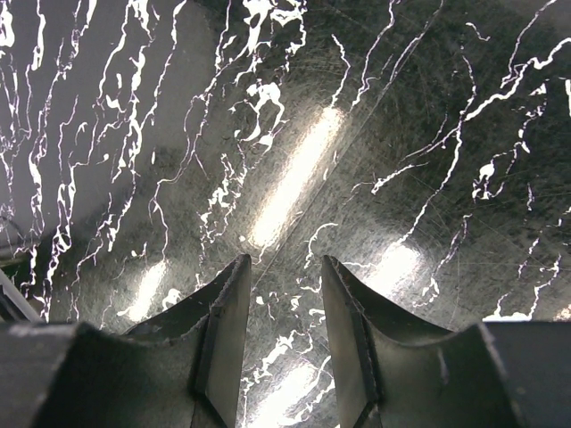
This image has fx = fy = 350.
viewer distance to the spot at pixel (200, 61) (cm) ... 24.4
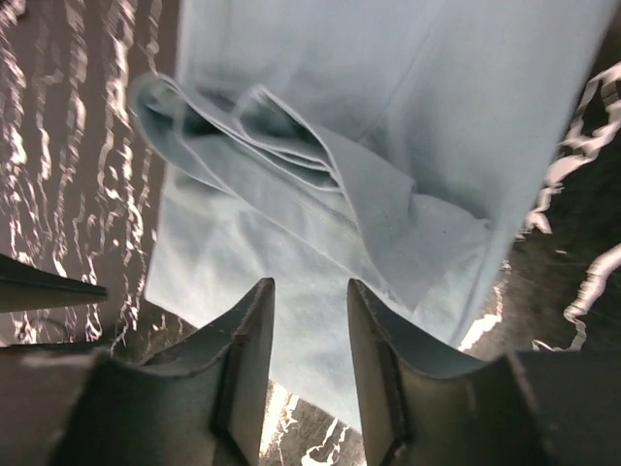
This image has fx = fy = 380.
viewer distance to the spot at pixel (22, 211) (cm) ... 44.1
